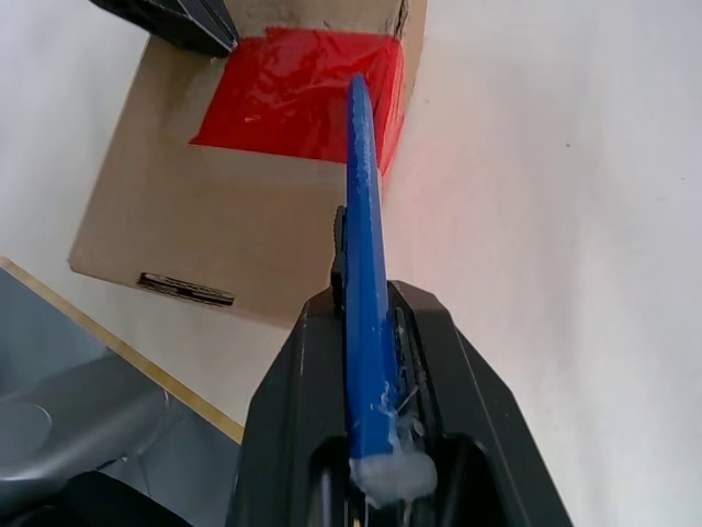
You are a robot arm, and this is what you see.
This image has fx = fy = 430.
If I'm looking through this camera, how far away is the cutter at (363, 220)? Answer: 7.9 centimeters.
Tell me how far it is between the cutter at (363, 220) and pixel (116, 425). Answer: 40.5 centimeters.
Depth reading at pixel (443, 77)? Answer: 19.5 centimeters.
